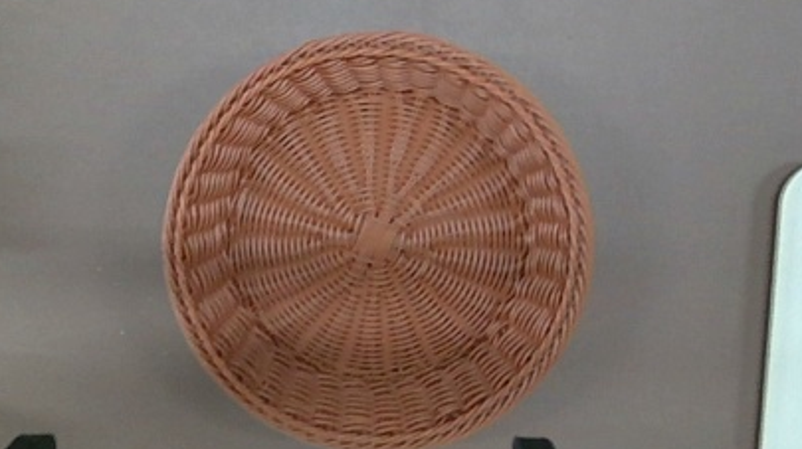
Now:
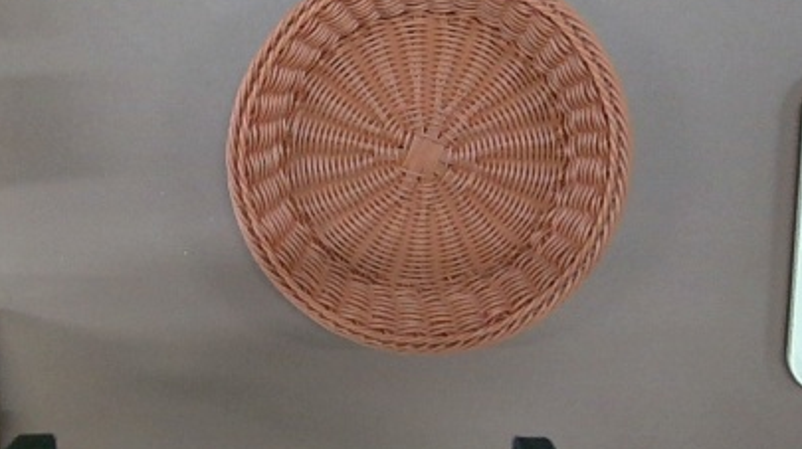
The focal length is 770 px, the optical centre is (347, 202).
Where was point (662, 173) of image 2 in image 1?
[628, 264]
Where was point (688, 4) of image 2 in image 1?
[657, 89]
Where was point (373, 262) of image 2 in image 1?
[319, 350]
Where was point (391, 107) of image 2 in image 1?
[341, 189]
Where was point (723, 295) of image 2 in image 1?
[691, 394]
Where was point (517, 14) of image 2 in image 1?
[475, 97]
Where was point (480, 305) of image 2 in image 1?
[431, 401]
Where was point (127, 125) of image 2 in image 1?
[64, 197]
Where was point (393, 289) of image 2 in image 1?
[339, 380]
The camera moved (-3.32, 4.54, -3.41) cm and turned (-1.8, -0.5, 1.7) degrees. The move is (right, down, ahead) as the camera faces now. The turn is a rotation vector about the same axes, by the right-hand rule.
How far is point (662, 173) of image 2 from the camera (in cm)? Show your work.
Same point in image 1: (628, 264)
Lens distortion: small
With the camera's turn undone = (628, 264) rotated by (1.8, 0.5, -1.7) degrees = (636, 231)
Parallax in y = 231 − 173 = 58 px
Pixels from centre = 231 − 202 = 29 px
Depth = (focal length × move down − pixels from centre × move ahead) ÷ parallax = (770 × 4.54 − 29 × (-3.41)) ÷ 58 = (3495.8 − (-98.89)) ÷ 58 = 3594.69 ÷ 58 = 62.0 cm
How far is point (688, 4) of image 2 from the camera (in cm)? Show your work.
Same point in image 1: (657, 89)
Lens distortion: small
With the camera's turn undone = (657, 89) rotated by (1.8, 0.5, -1.7) degrees = (663, 54)
Parallax in y = 54 − 4 = 50 px
Pixels from centre = 54 − 202 = -148 px
Depth = (focal length × move down − pixels from centre × move ahead) ÷ parallax = (770 × 4.54 − (-148) × (-3.41)) ÷ 50 = (3495.8 − 504.68) ÷ 50 = 2991.12 ÷ 50 = 59.8 cm
